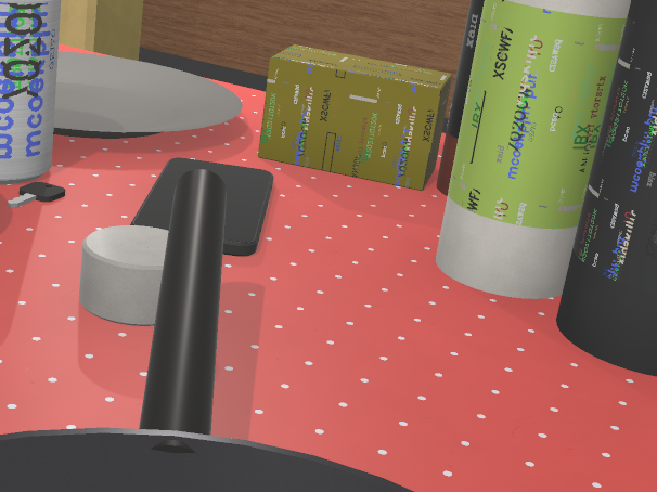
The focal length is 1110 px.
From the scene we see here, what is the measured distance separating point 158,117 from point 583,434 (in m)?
0.46

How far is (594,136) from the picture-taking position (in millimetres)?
568

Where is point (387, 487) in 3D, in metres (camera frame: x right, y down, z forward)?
(0.017, 0.068, 0.312)

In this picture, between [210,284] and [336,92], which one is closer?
[210,284]

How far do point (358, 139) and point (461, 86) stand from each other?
0.253 feet

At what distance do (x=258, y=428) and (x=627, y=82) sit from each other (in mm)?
231

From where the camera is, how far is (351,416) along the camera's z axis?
0.44 m

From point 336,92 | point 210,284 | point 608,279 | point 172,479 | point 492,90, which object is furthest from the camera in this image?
point 336,92

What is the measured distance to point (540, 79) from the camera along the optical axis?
54.8 centimetres

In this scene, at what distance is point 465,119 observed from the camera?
0.59 metres

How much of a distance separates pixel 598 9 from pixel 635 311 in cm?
14.7

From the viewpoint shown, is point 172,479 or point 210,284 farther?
point 210,284

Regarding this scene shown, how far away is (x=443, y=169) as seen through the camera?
2.452 feet

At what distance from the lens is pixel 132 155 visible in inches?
28.70

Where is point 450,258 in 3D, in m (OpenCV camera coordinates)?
(0.066, 0.007, 0.601)

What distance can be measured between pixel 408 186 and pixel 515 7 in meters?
0.22

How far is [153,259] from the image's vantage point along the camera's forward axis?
488 mm

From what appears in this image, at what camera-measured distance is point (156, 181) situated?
661 mm

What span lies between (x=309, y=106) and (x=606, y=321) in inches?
11.64

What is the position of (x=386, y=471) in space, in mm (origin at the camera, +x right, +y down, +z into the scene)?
(21, 83, 405)

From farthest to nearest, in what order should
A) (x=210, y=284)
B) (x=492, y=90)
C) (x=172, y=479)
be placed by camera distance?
(x=492, y=90), (x=210, y=284), (x=172, y=479)

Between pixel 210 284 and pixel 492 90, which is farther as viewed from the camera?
pixel 492 90

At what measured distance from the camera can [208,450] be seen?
1.054ft
